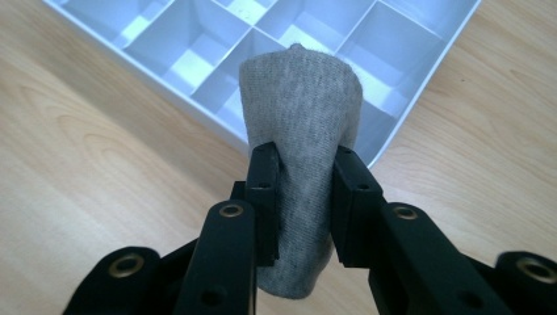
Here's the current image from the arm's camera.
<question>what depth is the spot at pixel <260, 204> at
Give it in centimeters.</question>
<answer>7.3 centimeters, roughly.</answer>
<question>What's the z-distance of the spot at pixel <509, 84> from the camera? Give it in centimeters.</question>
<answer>Its depth is about 27.4 centimeters.</answer>
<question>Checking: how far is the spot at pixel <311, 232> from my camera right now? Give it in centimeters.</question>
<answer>The spot at pixel <311, 232> sits about 8.6 centimeters away.</answer>
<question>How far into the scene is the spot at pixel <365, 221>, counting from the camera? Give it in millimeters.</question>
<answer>It's about 73 millimeters away.</answer>
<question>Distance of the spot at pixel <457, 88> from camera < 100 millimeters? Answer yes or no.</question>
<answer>No.</answer>
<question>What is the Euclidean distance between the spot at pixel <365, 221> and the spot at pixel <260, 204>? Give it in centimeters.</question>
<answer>2.7 centimeters or so.</answer>
